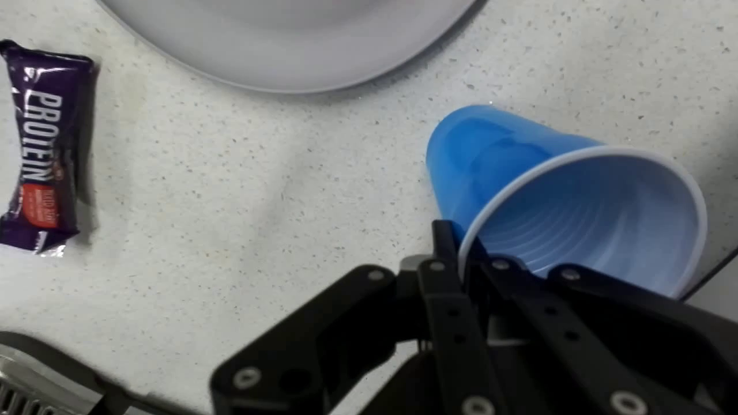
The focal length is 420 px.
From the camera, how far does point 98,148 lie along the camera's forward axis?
29.2 centimetres

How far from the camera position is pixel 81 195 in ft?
1.013

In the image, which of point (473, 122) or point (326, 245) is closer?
point (473, 122)

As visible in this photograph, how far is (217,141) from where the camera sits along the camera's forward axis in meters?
0.284

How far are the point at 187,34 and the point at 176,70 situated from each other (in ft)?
0.092

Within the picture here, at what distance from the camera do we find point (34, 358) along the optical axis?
0.360 m

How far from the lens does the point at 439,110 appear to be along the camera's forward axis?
26.7 cm

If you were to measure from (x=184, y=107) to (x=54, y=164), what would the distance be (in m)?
0.090

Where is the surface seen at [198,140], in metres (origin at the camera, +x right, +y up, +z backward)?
(-0.118, 0.042, -0.285)

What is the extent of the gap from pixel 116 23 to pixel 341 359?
0.258 m

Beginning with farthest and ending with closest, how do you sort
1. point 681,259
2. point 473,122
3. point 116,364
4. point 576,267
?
point 116,364, point 473,122, point 681,259, point 576,267

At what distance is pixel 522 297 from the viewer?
10.3cm

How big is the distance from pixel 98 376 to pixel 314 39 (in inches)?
14.51

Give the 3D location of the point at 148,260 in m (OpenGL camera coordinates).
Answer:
(-0.177, -0.046, -0.332)

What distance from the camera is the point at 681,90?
25.3 centimetres

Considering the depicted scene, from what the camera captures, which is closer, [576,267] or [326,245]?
[576,267]

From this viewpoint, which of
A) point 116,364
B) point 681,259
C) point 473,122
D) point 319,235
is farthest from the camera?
point 116,364

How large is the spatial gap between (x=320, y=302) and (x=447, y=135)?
5.98 inches

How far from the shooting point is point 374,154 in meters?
0.282

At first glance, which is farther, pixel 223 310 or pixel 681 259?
pixel 223 310

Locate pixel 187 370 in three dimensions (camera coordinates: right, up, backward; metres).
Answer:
(-0.169, -0.153, -0.384)

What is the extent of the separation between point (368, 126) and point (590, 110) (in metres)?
0.139

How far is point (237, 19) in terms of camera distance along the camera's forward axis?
24.6 centimetres
